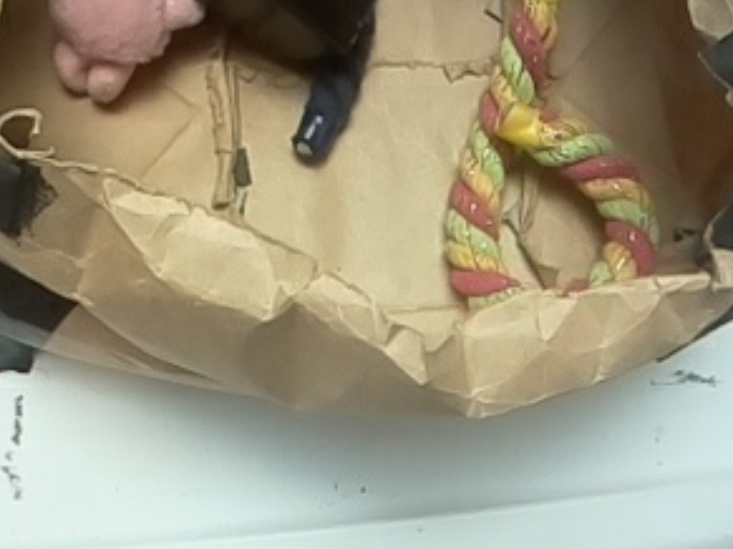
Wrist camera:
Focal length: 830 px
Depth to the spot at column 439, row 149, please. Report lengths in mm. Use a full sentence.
The camera is 313 mm from the spot at column 439, row 149.
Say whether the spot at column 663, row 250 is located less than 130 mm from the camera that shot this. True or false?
False
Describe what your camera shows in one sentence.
A crumpled brown paper container on a white surface holds a twisted red, yellow and green object, a pink soft-looking item and something dark, with the last two cut off by the top edge of the view.
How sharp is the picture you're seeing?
Slightly blurry and low in detail
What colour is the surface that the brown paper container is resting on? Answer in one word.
White
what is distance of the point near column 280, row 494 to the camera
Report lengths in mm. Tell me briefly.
It's about 285 mm away.
